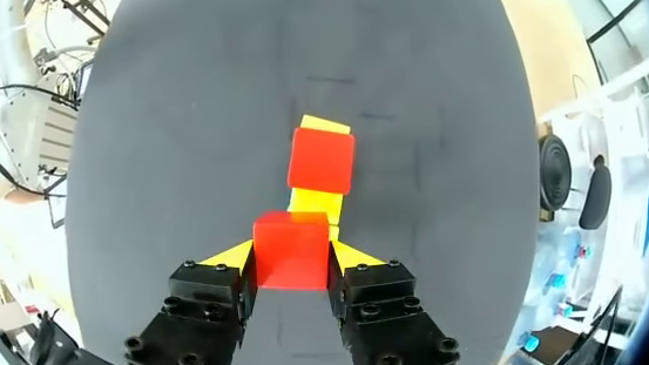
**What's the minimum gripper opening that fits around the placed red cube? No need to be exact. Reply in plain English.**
A grasp on the placed red cube requires a jaw opening of about 3 centimeters.

